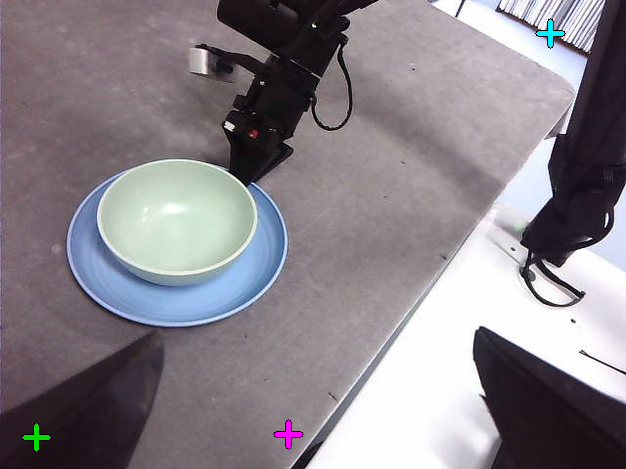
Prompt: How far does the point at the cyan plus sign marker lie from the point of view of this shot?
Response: ~308.0 centimetres

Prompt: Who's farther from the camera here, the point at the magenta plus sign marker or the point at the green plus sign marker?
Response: the point at the magenta plus sign marker

